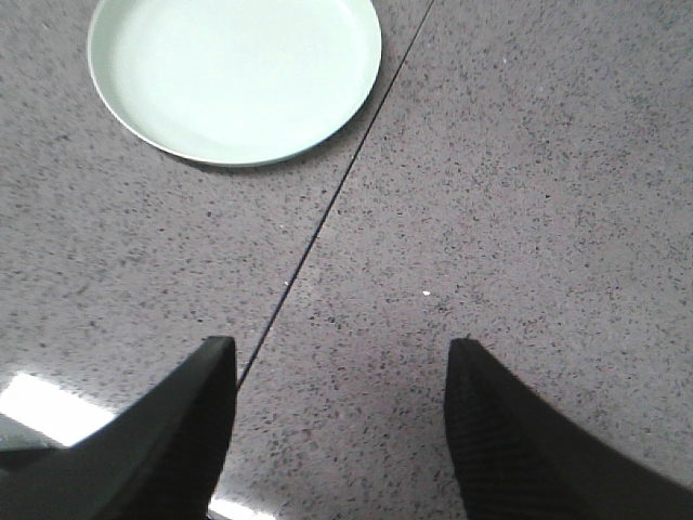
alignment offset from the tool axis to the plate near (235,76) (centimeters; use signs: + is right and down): -7.1, -4.4
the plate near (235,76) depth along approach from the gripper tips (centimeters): 27.5
